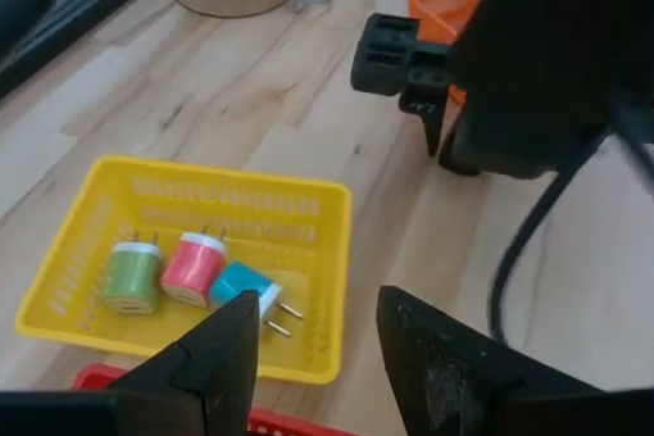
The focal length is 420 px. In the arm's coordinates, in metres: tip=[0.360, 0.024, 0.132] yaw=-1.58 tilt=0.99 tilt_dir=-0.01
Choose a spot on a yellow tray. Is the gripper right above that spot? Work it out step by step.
Yellow tray: at (286, 241)
Spot straight below the gripper: (302, 425)
Offset right in the picture ≈ -0.009 m
Offset up in the picture ≈ 0.112 m
Picture right, in the arm's axes = (cos(yaw), sin(yaw)) = (cos(-1.58), sin(-1.58)) = (-0.009, -1.000)
Picture up, in the arm's axes = (-sin(yaw), cos(yaw)) = (1.000, -0.009)
Move = offset right · picture right + offset up · picture up = -0.009 · (-0.009, -1.000) + 0.112 · (1.000, -0.009) = (0.112, 0.008) m
Goal = tip + move = (0.360, 0.024) + (0.112, 0.008) = (0.472, 0.032) m
Length of the move = √(0.112² + 0.008²) = 0.112 m
Lined up (within 0.02 m)? 0.112 ≥ 0.02, so no
